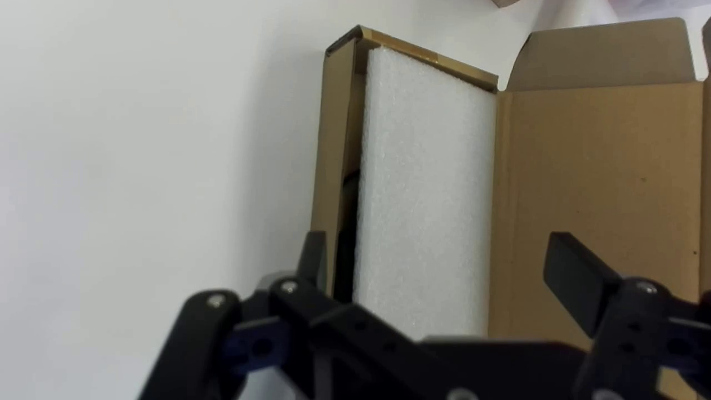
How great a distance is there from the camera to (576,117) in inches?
11.21

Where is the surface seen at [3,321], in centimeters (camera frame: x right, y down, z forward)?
(-17.3, 5.8, 19.7)

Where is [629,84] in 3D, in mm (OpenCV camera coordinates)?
(180, -79, 273)

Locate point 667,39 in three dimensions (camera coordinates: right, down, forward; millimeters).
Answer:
(200, -106, 266)

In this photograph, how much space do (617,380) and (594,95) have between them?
0.853ft

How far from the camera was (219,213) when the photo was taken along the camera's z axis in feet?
0.815

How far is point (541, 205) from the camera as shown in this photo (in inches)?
11.46

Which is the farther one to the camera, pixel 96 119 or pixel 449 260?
pixel 449 260

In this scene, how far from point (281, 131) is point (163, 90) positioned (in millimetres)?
73

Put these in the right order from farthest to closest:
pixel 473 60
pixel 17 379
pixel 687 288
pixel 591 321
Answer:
pixel 473 60 → pixel 687 288 → pixel 17 379 → pixel 591 321

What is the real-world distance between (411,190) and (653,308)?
16.7 cm

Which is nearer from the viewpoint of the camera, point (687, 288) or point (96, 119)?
point (96, 119)

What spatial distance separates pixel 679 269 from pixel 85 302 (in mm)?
350

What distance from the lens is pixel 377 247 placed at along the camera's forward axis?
24.6 centimetres

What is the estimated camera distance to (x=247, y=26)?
0.851ft

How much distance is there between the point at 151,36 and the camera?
0.231m

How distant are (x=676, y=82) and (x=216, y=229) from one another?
0.306 meters

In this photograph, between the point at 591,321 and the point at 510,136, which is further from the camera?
the point at 510,136

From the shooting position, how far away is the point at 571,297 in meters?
0.140

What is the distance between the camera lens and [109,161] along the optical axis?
0.721 feet

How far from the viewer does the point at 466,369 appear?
8.6cm

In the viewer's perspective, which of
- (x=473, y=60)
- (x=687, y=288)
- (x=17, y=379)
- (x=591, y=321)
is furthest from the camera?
(x=473, y=60)
